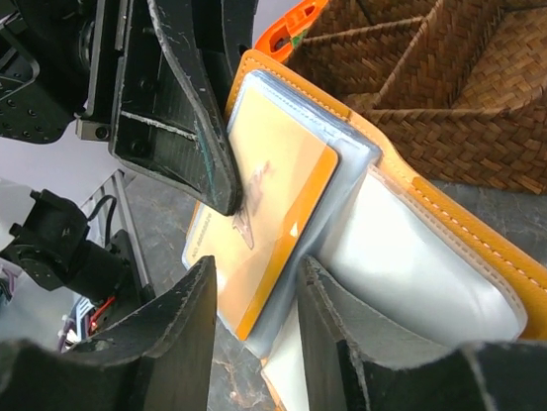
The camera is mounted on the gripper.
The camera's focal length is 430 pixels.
Question: Quick one: how much further out is point 328,20 than point 382,358? Use inches. Reply in plain English.
Answer: About 15.6 in further away.

Question: Based on this photo, what's the distance between point 328,20 and point 382,358? Use inches. Reply in plain English.
Answer: The distance is about 17.9 in.

Question: please estimate depth for point 234,240
Use inches. Reply in plain English.
Answer: 6.6 in from the camera.

Question: Estimate the camera's range to point 185,114. Use inches. Reply in plain English.
Answer: The depth is 7.4 in.

Question: please estimate depth for point 126,170
Use inches. Reply in plain English.
Answer: About 31.0 in.

